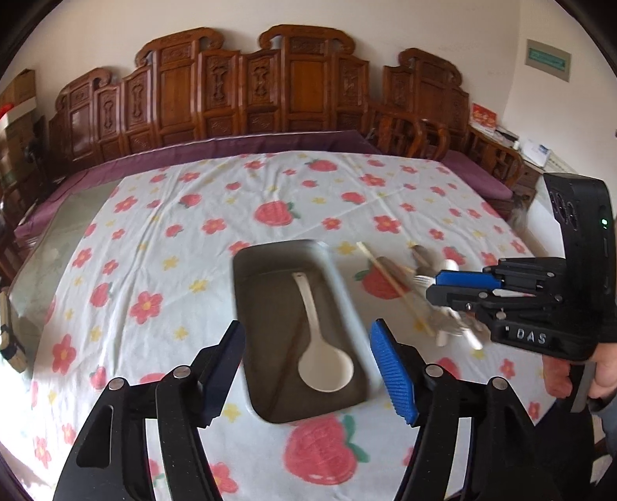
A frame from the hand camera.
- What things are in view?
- Tray, white spoon, other utensils, patterned tablecloth, carved wooden seating, grippers
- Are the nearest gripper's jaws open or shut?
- The nearest gripper's jaws are open.
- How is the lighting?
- Bright, fairly even indoor light
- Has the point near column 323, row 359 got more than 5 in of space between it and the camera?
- yes
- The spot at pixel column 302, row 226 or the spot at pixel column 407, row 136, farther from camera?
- the spot at pixel column 407, row 136
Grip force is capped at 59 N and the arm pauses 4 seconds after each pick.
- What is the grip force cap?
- The grip force is capped at 59 N.
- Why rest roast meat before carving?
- Resting helps the meat hold on to its juices when it is cut.
